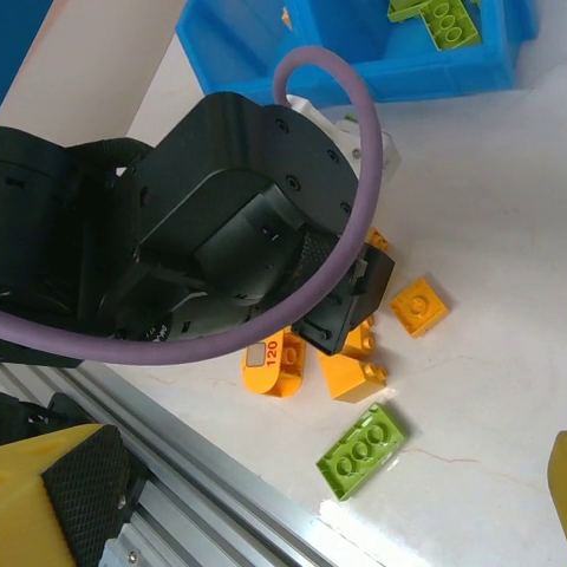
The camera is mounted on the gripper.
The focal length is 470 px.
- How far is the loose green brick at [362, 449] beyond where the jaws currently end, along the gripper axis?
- About 166 millimetres along the axis.
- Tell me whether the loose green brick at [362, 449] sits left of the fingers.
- No
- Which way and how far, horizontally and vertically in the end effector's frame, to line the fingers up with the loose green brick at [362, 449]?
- Shift 20 millimetres to the right and 174 millimetres down.
